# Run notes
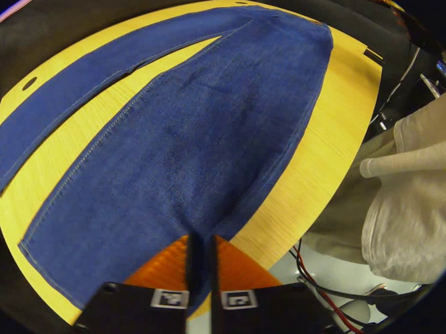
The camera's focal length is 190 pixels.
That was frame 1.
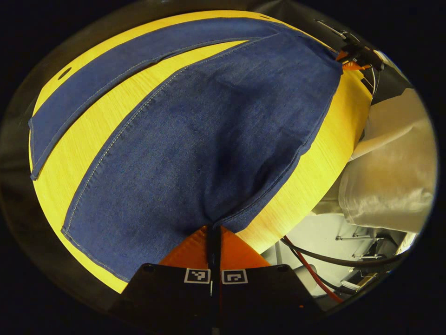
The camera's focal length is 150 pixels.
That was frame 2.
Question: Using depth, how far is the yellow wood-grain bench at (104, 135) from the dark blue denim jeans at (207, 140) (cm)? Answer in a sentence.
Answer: The yellow wood-grain bench at (104, 135) and the dark blue denim jeans at (207, 140) sit about 12.7 centimeters from each other.

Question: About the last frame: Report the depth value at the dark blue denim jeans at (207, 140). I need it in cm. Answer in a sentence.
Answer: Along the camera's viewing axis, the dark blue denim jeans at (207, 140) is 14.9 centimeters out.

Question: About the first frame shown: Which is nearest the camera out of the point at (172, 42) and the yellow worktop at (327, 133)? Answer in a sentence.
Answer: In the depth comparison of the point at (172, 42) and the yellow worktop at (327, 133), the closer one is the yellow worktop at (327, 133).

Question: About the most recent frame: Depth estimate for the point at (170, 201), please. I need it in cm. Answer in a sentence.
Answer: The point at (170, 201) sits 13.8 centimeters from the camera.

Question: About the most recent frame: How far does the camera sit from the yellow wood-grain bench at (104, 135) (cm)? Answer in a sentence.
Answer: The camera is separated from the yellow wood-grain bench at (104, 135) by 13.3 centimeters.

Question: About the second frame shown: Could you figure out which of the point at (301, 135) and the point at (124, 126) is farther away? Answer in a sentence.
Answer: Of the point at (301, 135) and the point at (124, 126), the one farther from the camera is the point at (301, 135).

